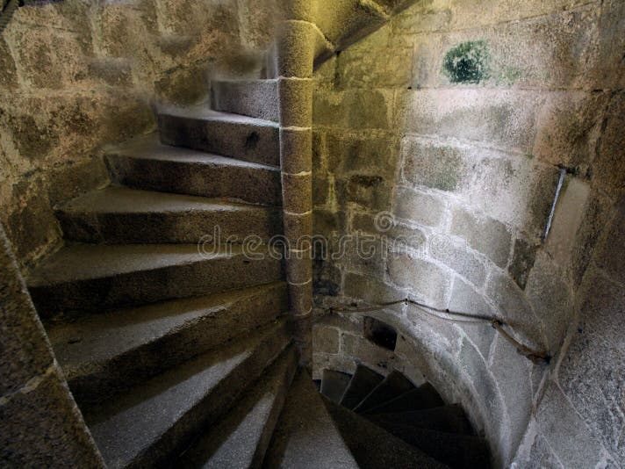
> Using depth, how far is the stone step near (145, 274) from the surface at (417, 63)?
1.13 m
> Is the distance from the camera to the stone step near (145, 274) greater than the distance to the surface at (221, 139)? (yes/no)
no
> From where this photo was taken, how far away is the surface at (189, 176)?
1.41 m
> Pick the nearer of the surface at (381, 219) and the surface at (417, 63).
the surface at (417, 63)
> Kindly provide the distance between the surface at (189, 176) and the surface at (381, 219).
0.78 m
